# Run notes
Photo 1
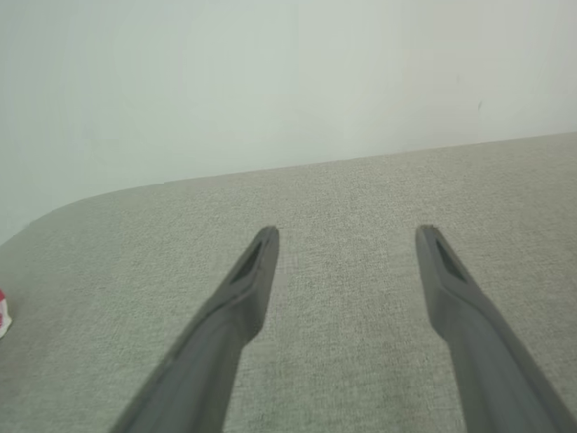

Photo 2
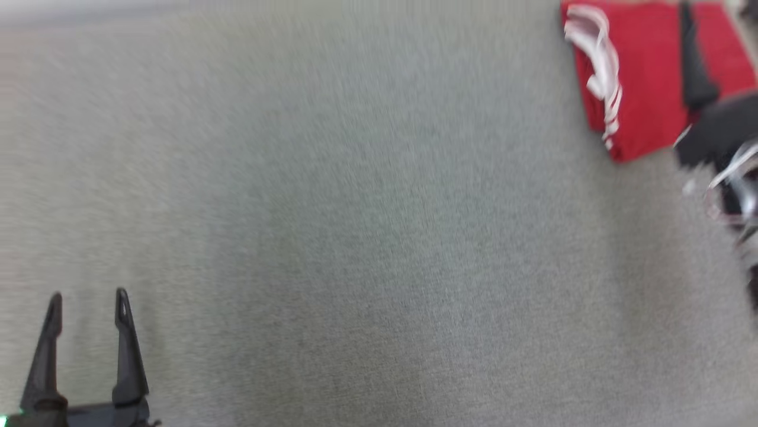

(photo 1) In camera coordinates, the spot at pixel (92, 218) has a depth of 37.7 cm.
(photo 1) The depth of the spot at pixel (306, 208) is 28.7 cm.
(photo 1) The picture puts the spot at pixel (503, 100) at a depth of 48.6 cm.
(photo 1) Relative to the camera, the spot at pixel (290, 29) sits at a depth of 46.8 cm.
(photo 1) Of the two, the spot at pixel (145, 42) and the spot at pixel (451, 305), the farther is the spot at pixel (145, 42).
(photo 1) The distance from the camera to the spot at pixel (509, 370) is 5.7 cm.
